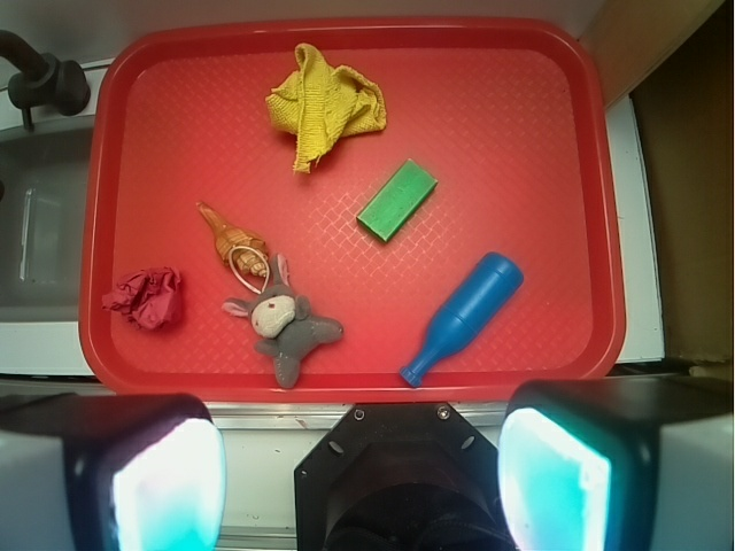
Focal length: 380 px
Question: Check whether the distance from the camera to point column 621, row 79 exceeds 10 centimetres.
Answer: yes

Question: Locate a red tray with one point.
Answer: column 574, row 207

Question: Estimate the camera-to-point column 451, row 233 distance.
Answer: Around 29.6 centimetres.

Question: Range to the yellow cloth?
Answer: It's about 27.6 centimetres away.

